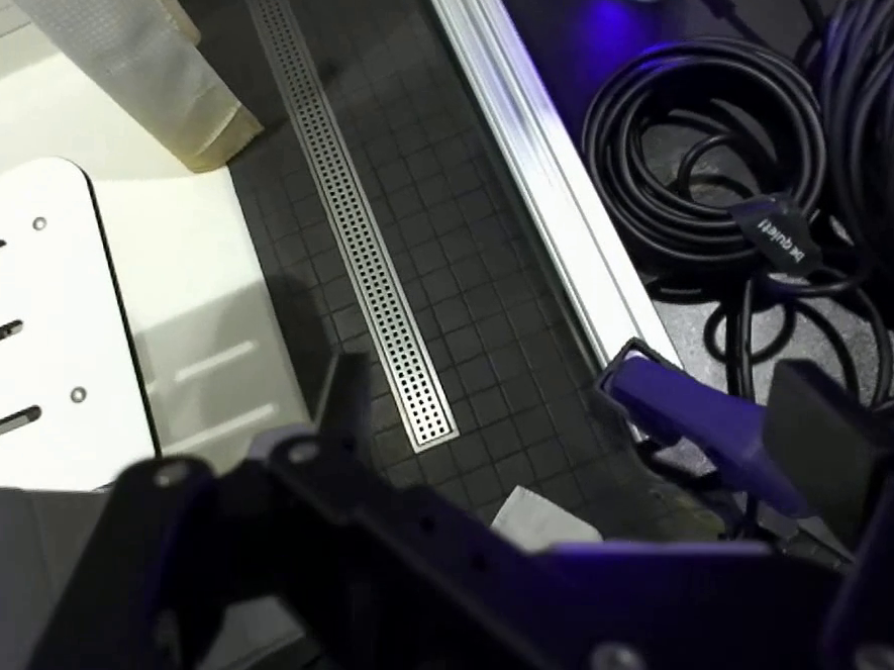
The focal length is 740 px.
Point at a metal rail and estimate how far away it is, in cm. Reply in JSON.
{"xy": [531, 133], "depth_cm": 32.7}
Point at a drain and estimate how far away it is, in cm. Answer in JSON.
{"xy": [356, 215], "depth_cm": 120.6}
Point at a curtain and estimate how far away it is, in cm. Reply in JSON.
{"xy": [112, 32], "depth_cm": 91.3}
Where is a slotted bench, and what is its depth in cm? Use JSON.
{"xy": [62, 307], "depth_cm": 70.6}
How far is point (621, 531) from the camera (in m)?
1.054
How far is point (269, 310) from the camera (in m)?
1.183
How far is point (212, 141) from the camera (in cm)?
118.2
